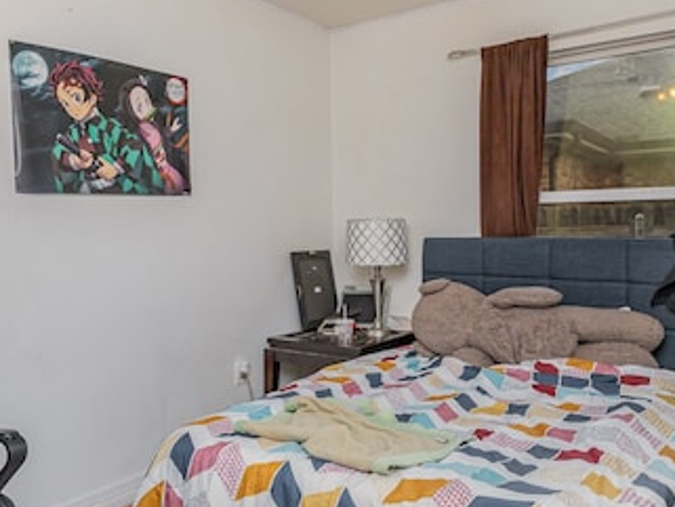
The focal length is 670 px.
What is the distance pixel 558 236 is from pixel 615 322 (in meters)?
0.68

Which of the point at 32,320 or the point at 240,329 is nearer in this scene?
the point at 32,320

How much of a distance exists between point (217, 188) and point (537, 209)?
1738 mm

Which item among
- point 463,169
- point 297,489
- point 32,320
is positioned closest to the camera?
point 297,489

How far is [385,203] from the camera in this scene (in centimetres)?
426

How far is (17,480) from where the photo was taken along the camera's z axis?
2.71 meters

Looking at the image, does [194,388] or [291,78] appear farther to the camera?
[291,78]

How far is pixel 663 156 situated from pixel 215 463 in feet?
8.84

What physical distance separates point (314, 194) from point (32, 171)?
6.41 feet

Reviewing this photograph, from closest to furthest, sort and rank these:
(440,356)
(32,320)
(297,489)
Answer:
(297,489) → (32,320) → (440,356)

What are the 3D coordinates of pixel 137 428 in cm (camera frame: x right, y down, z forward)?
(-96, 83, 321)

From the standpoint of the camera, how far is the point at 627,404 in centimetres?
244

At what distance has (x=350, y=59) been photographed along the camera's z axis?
14.3 feet

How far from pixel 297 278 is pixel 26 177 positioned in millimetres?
1817

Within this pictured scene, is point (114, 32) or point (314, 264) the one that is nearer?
point (114, 32)

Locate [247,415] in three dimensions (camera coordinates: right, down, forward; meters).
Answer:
(-0.31, 0.56, 2.31)

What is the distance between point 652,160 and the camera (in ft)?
11.3

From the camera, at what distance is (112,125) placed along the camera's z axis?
301 centimetres

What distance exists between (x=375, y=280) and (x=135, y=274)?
1.48 m

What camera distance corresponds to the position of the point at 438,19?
3.98 m

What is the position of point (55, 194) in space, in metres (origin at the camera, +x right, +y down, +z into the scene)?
(-1.19, -0.25, 2.80)

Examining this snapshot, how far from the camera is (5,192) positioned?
2.64 m

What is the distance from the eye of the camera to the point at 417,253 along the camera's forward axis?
13.6 ft
